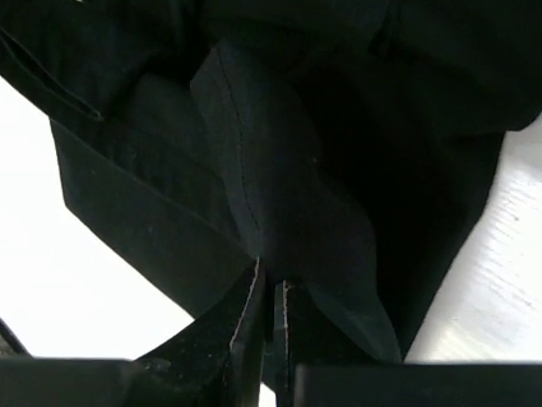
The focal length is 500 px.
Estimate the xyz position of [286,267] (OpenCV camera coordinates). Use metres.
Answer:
(0.005, 0.019, 0.148)

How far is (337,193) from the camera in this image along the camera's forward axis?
0.171m

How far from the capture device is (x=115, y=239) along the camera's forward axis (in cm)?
38.7

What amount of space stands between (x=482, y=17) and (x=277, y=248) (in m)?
0.106

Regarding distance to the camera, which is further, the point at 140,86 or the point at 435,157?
the point at 140,86

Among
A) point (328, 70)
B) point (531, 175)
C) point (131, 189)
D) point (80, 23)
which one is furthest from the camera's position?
point (131, 189)

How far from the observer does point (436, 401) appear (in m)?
0.032

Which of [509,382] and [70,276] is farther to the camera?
[70,276]

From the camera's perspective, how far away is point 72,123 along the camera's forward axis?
0.884 ft

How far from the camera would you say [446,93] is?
18.0cm

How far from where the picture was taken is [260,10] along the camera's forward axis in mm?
230

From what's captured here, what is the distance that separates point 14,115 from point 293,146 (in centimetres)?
36.9

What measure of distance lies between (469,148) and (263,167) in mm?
78

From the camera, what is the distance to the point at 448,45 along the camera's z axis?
0.177 metres

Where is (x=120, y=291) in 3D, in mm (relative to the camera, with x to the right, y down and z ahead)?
(-123, 72, 412)

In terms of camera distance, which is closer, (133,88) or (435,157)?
(435,157)

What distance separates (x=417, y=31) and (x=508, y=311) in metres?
0.118

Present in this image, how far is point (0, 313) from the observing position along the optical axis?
631mm

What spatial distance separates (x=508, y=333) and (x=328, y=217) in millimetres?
103

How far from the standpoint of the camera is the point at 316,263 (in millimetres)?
157

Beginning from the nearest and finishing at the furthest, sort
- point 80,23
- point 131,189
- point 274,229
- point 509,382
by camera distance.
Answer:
point 509,382
point 274,229
point 80,23
point 131,189

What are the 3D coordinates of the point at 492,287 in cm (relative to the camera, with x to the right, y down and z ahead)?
(9.2, 3.5, 20.2)

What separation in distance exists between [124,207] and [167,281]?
0.202 ft
